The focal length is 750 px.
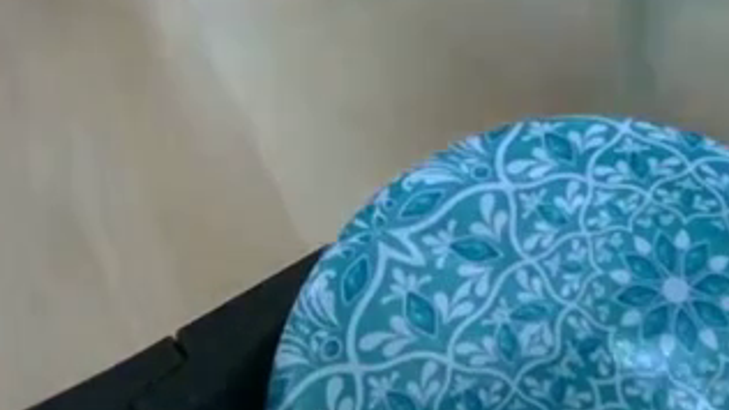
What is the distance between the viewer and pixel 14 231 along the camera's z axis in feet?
1.081

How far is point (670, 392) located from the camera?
0.060m

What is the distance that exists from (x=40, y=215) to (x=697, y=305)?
31.6cm

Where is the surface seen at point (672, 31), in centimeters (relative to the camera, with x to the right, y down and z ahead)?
(16.3, -9.2, 37.2)

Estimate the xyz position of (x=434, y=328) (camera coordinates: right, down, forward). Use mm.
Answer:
(6, 11, 67)

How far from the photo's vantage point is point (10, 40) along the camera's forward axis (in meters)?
0.459

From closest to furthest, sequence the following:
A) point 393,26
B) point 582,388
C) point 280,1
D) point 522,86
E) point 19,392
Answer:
point 582,388 < point 19,392 < point 522,86 < point 393,26 < point 280,1

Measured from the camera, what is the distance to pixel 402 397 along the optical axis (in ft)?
0.213

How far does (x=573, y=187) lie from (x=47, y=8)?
1.578ft

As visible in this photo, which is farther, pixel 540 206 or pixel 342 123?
pixel 342 123

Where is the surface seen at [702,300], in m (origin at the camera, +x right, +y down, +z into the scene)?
(0.030, 0.009, 0.063)

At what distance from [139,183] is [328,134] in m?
0.083

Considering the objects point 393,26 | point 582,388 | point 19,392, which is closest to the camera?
point 582,388

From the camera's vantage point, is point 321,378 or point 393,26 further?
point 393,26

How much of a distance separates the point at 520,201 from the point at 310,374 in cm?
2.5

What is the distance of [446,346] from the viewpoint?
0.215ft

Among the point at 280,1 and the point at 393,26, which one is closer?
the point at 393,26

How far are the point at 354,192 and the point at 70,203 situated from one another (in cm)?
12.0

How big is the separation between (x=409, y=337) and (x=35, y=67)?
1.362ft

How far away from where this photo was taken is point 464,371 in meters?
0.064

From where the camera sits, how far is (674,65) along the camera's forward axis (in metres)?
0.348

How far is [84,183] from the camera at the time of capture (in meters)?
0.347

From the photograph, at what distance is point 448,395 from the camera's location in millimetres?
64
